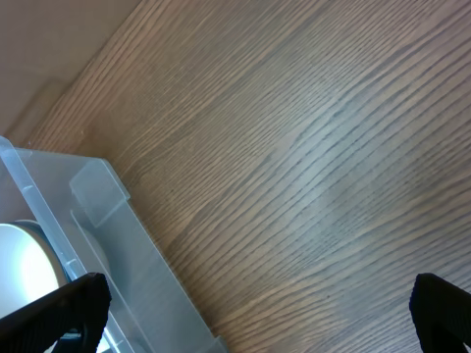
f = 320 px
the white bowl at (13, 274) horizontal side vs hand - left
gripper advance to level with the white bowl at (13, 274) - 227 mm
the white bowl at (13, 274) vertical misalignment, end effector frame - down 199 mm
